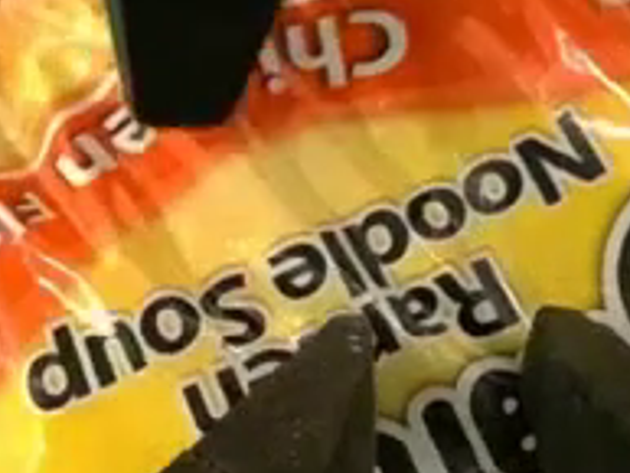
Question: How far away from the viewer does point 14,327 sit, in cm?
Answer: 11.6 cm, roughly.

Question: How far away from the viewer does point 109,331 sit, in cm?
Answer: 11.4 cm, roughly.

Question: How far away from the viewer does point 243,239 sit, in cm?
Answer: 11.5 cm, roughly.

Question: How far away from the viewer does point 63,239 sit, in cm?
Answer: 11.9 cm, roughly.

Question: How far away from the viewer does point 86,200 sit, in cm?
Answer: 12.0 cm, roughly.

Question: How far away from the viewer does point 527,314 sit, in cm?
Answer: 10.8 cm, roughly.

